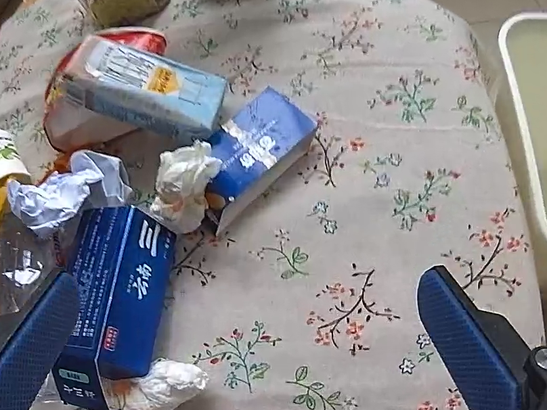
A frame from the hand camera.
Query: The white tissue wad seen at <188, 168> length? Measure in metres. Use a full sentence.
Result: Measured end to end, the white tissue wad seen at <188, 168> is approximately 0.062 metres.
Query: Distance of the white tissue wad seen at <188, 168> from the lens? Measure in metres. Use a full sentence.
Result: The white tissue wad seen at <188, 168> is at a depth of 0.256 metres.
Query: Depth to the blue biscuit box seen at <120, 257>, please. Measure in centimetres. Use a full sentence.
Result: The blue biscuit box seen at <120, 257> has a depth from the camera of 24.4 centimetres.
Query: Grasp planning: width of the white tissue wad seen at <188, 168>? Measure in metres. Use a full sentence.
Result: The real-world width of the white tissue wad seen at <188, 168> is close to 0.031 metres.
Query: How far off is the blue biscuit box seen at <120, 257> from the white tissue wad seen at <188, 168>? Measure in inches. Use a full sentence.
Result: The segment joining the white tissue wad seen at <188, 168> and the blue biscuit box seen at <120, 257> has a length of 2.7 inches.
